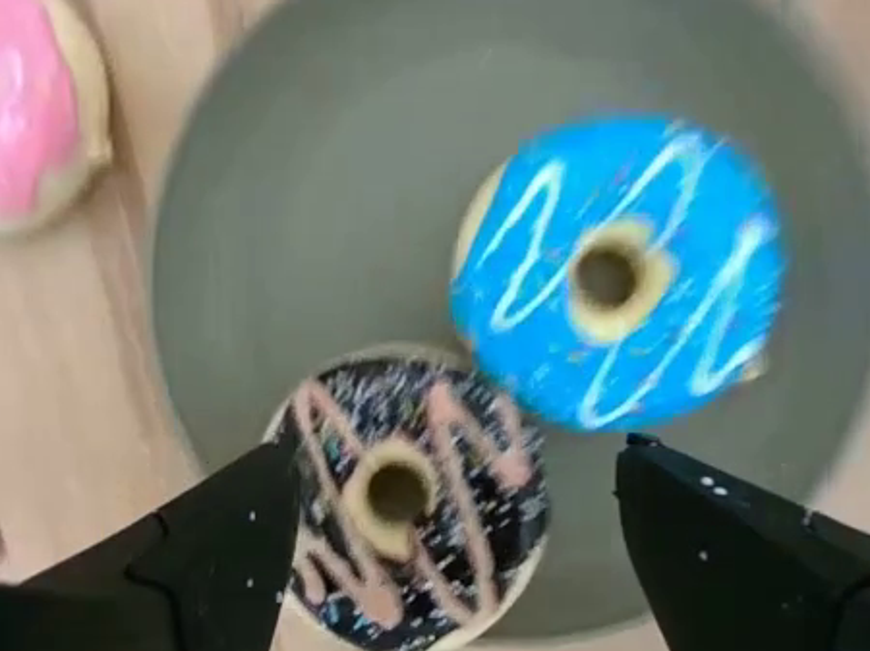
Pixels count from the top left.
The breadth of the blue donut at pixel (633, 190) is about eighty millimetres.
